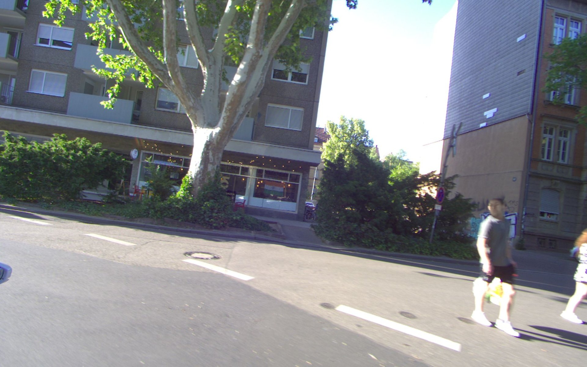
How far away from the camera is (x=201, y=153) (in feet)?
34.0

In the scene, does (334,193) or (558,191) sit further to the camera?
(558,191)

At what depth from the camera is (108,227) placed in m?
8.56

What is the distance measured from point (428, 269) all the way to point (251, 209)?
11732 millimetres

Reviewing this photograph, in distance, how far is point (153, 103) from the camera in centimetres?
1826

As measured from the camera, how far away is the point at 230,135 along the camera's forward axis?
1085 cm

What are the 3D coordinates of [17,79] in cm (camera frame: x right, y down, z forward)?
(-1667, -647, 1817)

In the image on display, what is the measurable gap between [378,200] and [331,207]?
5.83ft

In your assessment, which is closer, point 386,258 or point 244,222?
point 386,258

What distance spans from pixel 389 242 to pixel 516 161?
14461mm

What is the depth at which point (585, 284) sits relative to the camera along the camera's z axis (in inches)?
204

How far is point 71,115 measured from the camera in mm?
17415

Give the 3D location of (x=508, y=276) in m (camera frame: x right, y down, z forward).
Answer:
(3.09, 1.19, 4.36)

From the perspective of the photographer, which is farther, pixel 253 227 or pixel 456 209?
pixel 456 209

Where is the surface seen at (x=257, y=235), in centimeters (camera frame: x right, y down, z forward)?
(-121, 137, 990)

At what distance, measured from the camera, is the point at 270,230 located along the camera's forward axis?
10.8m

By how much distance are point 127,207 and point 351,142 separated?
55.0 m

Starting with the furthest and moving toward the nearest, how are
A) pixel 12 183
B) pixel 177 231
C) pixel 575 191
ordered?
1. pixel 575 191
2. pixel 12 183
3. pixel 177 231

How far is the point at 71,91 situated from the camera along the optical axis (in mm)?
18243

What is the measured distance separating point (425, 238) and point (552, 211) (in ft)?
44.3

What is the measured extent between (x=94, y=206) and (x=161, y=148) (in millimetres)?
8485

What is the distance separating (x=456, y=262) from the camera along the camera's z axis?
10.5 m

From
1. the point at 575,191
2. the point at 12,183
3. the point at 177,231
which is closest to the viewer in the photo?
the point at 177,231
